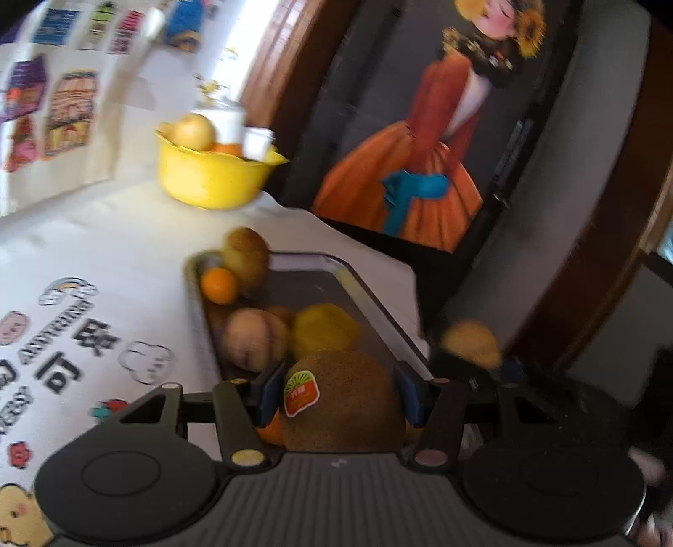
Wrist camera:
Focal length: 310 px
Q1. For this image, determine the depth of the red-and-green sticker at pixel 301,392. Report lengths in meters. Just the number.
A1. 0.13

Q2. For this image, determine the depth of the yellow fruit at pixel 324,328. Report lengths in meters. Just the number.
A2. 0.23

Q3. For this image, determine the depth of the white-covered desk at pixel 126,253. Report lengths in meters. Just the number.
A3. 0.28

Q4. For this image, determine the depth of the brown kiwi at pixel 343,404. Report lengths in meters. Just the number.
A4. 0.12

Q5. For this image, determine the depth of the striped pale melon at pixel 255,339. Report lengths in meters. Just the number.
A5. 0.22

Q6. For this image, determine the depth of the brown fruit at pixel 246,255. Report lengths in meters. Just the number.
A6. 0.29

